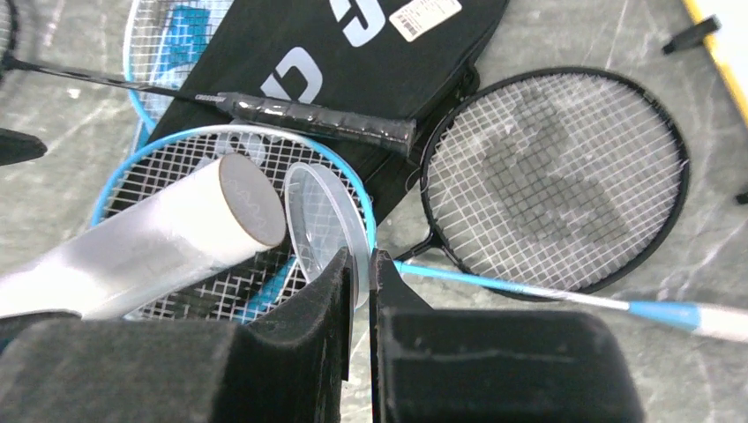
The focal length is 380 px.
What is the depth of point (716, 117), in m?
0.345
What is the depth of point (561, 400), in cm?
3.0
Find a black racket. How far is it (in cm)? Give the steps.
Pixel: (554, 159)
Endpoints: (424, 149), (683, 201)
Size in pixels = √((683 - 424)² + (201 - 149)²) = 264 px
Real size ≈ 22.8 cm
Distance = focal length · real size / size in pixels = 380 · 22.8 / 264 = 32.8 cm
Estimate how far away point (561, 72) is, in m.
0.354
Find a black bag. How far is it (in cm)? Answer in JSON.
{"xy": [284, 53], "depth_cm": 35.7}
